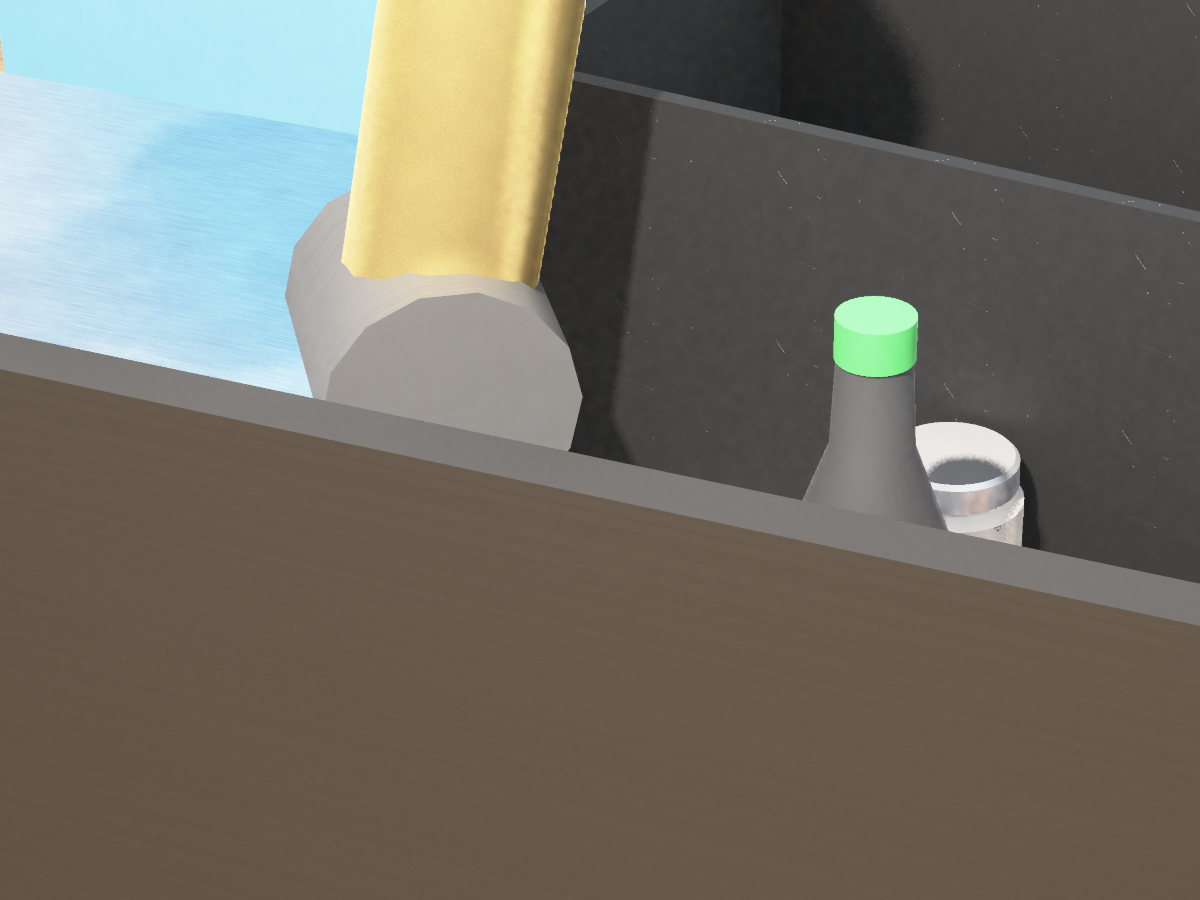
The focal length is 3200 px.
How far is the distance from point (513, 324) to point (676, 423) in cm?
18.4

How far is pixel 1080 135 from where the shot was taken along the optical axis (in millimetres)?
1538

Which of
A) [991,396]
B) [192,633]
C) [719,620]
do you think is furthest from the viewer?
[991,396]

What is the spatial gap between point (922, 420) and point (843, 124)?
0.987ft

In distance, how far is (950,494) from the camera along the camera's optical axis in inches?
50.59

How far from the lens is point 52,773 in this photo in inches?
41.06

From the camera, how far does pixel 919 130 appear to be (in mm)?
1584

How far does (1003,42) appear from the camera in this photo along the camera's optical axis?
153.7cm

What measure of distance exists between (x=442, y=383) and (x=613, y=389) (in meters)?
0.184

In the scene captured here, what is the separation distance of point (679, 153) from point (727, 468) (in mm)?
149

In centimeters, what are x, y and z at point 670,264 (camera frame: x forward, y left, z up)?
(137.9, -3.0, 8.0)

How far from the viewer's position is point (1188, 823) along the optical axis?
867mm

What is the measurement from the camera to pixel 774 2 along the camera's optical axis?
5.202ft

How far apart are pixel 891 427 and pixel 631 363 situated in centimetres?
27.7

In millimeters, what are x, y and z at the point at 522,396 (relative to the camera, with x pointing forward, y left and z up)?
(1267, 31, 21)

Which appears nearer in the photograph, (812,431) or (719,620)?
(719,620)

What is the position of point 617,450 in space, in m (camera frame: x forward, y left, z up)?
(1.442, -0.008, 0.000)

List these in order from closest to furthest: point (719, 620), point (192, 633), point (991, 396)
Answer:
1. point (719, 620)
2. point (192, 633)
3. point (991, 396)

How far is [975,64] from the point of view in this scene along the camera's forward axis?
1.550 meters

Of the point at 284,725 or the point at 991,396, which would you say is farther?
the point at 991,396

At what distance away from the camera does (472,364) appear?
125.5 centimetres

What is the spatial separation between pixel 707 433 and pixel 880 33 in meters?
0.270

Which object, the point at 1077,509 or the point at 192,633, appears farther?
the point at 1077,509
